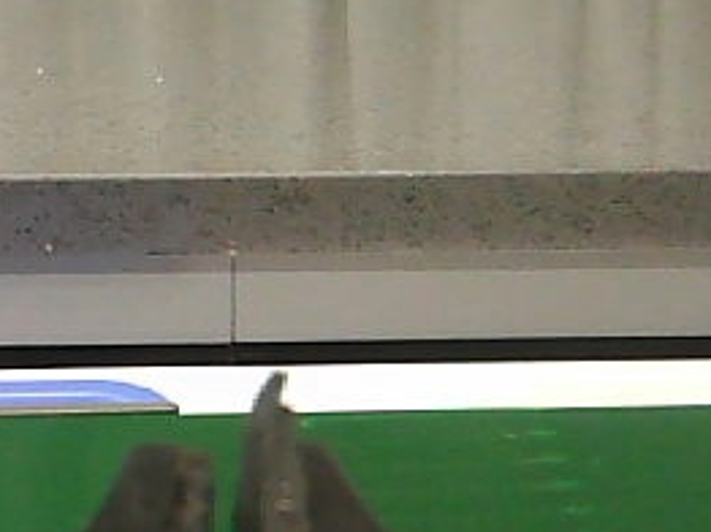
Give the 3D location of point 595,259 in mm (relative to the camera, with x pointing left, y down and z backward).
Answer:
(-110, -3, -626)

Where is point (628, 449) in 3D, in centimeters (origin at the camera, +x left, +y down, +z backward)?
(-8.4, 5.6, -42.4)

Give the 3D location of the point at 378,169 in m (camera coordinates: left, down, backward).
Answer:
(-0.010, -0.044, -0.607)

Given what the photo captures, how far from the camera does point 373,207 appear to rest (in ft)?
1.984

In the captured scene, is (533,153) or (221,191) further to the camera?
(533,153)

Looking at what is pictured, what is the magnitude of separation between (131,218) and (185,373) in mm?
77

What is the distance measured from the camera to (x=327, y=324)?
631mm

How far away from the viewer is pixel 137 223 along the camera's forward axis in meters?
0.598

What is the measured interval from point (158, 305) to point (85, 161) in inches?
2.97

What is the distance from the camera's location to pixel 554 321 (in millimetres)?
639

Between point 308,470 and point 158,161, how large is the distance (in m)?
0.514

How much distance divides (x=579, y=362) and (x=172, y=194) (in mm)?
208

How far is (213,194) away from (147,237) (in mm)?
37

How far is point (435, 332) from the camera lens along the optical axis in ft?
2.090

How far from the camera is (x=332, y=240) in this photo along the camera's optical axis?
61.0cm

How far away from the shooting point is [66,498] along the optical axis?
38.8 centimetres

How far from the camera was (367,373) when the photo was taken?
623 mm

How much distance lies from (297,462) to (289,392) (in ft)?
1.629

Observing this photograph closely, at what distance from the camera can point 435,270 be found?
0.622 meters
